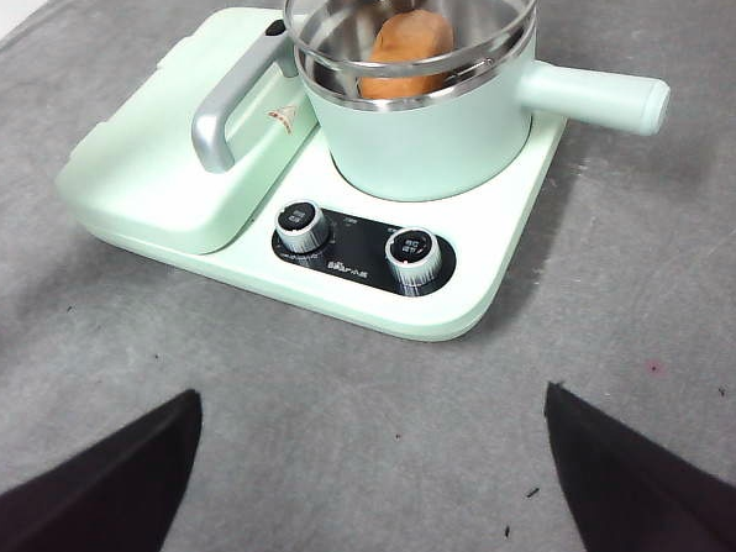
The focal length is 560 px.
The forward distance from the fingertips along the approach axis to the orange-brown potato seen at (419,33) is 11.4 inches.
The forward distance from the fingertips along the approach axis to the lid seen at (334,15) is 12.4 inches.
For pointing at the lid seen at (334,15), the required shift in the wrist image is up.
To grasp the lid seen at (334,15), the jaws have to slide left.
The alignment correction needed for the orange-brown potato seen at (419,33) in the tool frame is 1.2 inches right and 3.4 inches up.
